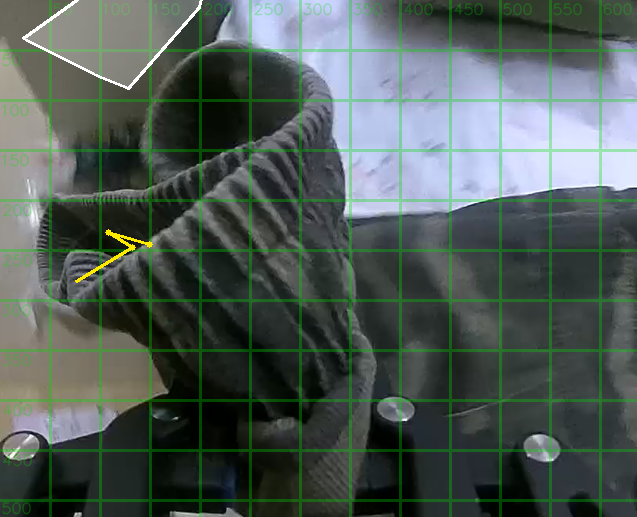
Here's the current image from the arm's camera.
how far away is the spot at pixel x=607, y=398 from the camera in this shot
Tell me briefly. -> 25.4 centimeters from the camera.
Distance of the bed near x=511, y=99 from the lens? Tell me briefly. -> About 38.9 centimeters from the camera.
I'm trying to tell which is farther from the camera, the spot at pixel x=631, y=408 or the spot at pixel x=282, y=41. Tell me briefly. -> the spot at pixel x=282, y=41
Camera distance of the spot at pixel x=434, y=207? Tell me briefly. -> Around 33.2 centimeters.
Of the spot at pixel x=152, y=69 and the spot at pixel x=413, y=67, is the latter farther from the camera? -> no
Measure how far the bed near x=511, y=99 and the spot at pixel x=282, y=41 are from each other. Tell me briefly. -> Somewhere around 21.5 centimeters.
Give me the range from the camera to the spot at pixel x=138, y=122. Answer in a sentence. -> It's roughly 80.7 centimeters from the lens.
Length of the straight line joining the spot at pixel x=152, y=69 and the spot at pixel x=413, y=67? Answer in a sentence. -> I'd say 49.1 centimeters.
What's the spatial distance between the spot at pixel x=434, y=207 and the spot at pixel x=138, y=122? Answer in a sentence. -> My estimate is 66.1 centimeters.
